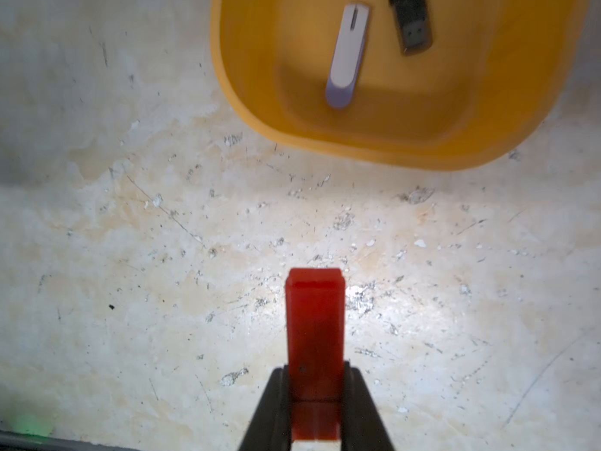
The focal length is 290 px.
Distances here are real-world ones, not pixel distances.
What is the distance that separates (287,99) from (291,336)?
16.4 cm

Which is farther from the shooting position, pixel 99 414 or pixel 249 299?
pixel 99 414

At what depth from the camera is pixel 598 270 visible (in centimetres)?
18.7

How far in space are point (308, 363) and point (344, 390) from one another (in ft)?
0.035

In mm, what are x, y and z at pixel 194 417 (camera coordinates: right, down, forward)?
(-90, 153, 252)

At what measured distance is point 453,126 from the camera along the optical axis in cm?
18.5

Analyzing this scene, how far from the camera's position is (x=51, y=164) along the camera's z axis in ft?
0.771

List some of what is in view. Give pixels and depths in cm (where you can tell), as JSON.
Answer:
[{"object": "white-and-lilac flash drive", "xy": [347, 52], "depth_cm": 18.1}, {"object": "shallow yellow plastic storage box", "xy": [402, 148]}, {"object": "short black flash drive", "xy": [409, 15], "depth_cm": 17.1}, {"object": "red plastic usb flash drive", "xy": [314, 320], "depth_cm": 7.3}]

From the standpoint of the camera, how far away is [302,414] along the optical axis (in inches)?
2.96

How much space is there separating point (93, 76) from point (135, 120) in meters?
0.043

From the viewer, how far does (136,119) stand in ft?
0.718

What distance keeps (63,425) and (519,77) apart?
43.2cm

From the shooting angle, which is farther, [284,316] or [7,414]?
[7,414]

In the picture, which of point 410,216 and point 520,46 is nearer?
point 520,46

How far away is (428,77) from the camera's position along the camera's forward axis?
0.603 feet

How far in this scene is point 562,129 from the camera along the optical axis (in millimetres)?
178

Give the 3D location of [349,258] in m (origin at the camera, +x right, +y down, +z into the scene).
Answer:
(0.036, 0.022, 0.210)

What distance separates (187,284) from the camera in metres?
0.234
